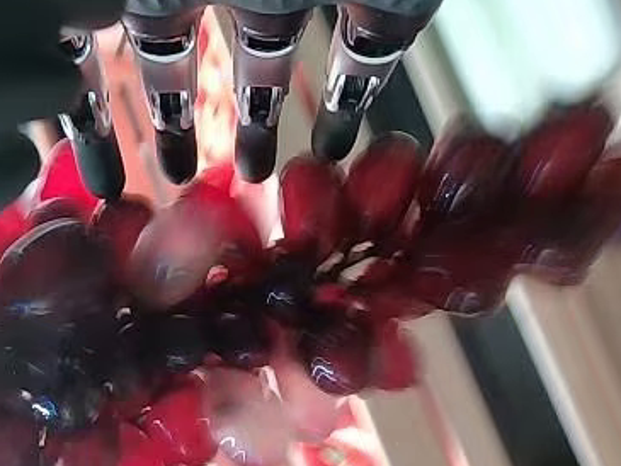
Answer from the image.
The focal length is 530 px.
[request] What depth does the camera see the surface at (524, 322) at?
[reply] ~0.477 m
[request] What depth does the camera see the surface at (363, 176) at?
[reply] ~0.139 m
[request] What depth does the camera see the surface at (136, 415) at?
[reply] ~0.146 m
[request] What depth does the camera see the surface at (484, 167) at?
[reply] ~0.130 m
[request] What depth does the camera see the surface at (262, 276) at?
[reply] ~0.137 m
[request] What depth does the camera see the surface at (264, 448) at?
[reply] ~0.151 m
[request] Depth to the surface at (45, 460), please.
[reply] ~0.132 m
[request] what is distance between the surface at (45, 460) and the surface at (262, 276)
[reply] ~0.079 m
